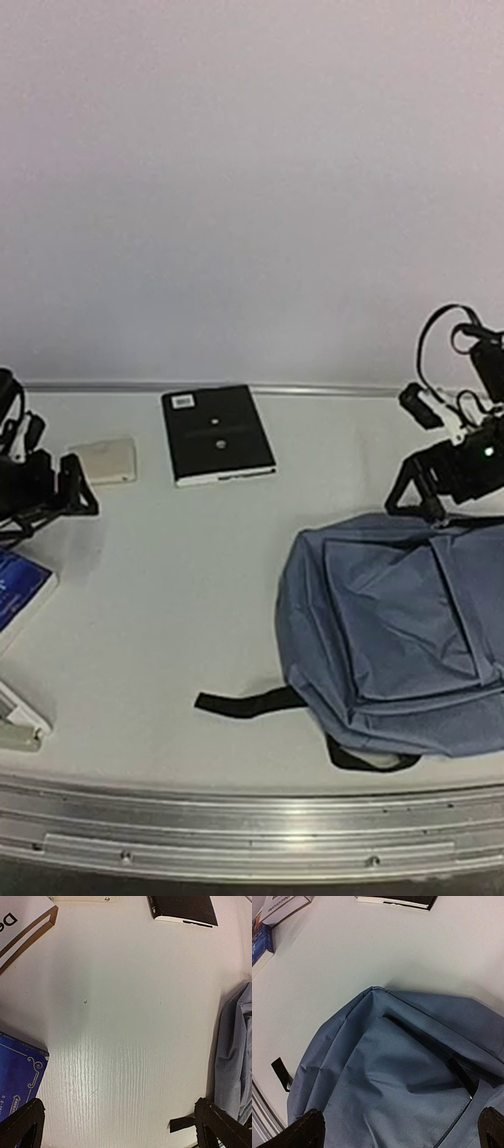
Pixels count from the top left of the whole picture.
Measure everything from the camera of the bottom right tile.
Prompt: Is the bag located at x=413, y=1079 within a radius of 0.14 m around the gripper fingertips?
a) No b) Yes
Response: b

